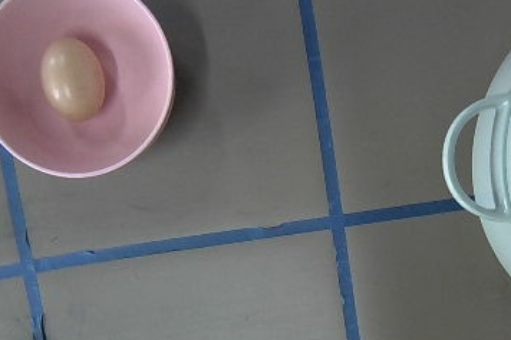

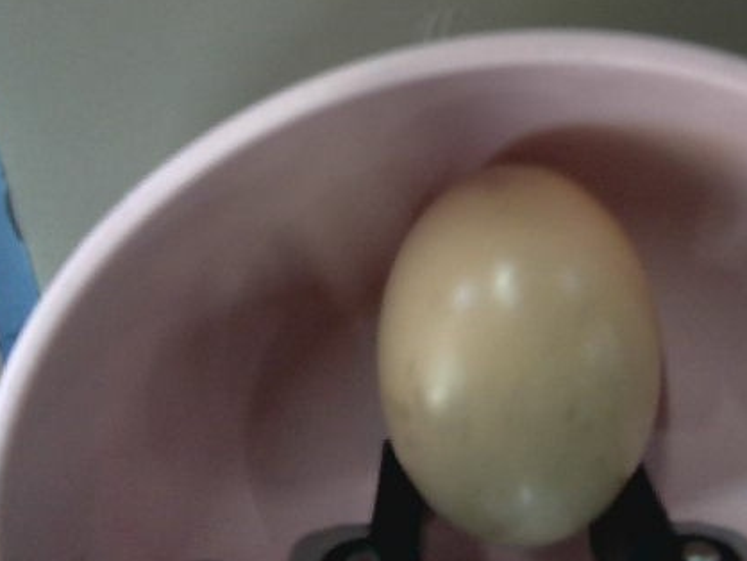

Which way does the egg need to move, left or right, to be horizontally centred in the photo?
Left.
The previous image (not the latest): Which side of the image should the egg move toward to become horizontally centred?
Right.
